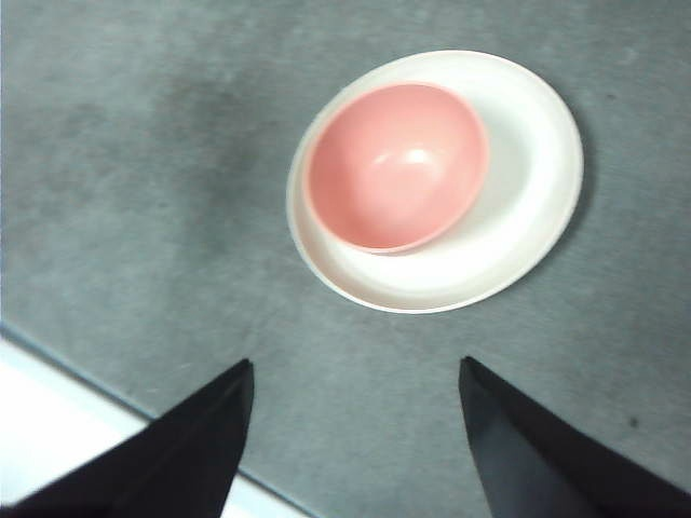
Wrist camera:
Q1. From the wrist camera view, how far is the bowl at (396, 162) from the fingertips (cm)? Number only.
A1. 27.7

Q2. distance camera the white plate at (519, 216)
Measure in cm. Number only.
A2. 33.2

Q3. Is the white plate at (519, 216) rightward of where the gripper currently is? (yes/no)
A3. yes

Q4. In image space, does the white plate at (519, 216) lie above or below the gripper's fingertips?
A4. above

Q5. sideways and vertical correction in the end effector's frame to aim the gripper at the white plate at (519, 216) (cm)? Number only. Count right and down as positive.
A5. [11.2, 2.2]

